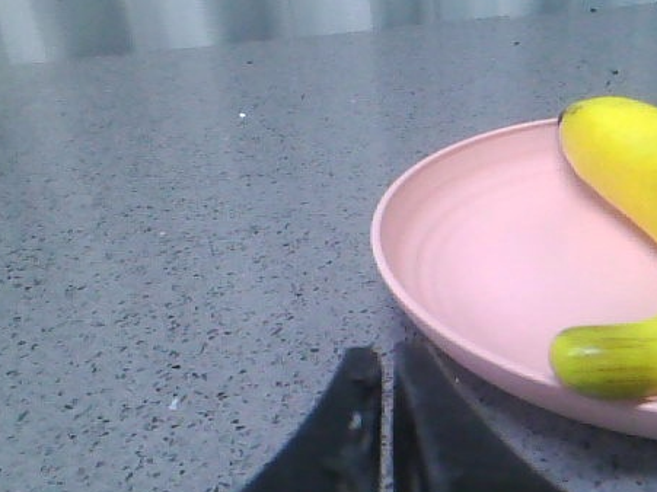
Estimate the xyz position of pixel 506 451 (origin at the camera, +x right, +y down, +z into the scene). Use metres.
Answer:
(0.020, 0.023, 0.079)

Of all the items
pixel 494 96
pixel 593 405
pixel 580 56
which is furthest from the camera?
pixel 580 56

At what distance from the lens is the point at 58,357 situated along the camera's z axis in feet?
0.845

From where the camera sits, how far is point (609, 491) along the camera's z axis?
0.604ft

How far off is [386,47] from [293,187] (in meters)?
0.288

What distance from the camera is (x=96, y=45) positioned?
680 millimetres

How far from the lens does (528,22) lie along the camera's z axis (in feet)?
2.130

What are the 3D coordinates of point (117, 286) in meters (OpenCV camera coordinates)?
(-0.084, 0.016, 0.297)

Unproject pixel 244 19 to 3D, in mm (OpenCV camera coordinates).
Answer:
(-77, -209, 666)

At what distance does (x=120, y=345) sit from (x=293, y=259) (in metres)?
0.078

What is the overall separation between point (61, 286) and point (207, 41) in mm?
429

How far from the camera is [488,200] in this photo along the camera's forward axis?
12.35 inches

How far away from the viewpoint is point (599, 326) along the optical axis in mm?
180

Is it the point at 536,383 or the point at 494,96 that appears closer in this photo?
the point at 536,383

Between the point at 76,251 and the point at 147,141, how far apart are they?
0.136 metres

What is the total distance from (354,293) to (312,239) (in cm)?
4.9

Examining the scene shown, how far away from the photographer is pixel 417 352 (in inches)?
4.28

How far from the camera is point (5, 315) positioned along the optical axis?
285 mm

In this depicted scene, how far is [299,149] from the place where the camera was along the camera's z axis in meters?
0.415

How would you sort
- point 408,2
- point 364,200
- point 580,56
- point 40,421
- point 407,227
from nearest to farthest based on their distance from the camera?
point 40,421
point 407,227
point 364,200
point 580,56
point 408,2

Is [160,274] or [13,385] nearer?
[13,385]

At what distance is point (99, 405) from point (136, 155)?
0.222m

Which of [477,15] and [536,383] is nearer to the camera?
[536,383]
